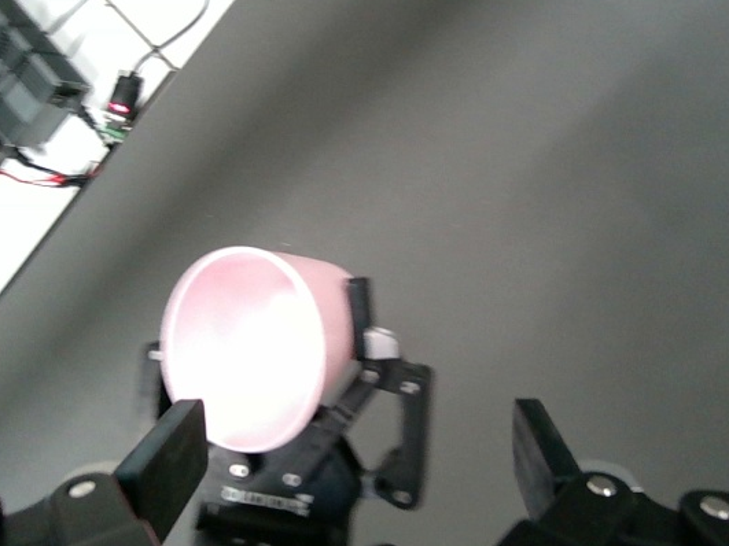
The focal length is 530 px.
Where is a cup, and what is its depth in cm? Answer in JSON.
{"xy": [250, 346], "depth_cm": 25.4}
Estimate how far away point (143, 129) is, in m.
0.670
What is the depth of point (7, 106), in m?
0.657
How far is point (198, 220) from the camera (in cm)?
67.6
